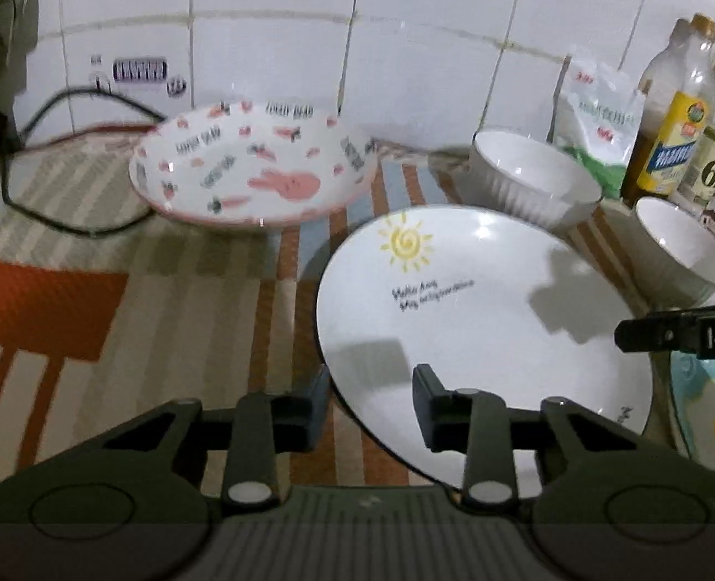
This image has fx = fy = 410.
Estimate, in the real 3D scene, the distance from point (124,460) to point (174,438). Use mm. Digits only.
13
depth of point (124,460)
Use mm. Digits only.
64
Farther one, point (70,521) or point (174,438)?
point (174,438)
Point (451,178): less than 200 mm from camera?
no
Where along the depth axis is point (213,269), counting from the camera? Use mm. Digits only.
255
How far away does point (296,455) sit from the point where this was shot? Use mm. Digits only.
178
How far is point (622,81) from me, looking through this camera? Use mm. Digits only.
346
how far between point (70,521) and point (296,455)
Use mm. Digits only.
140
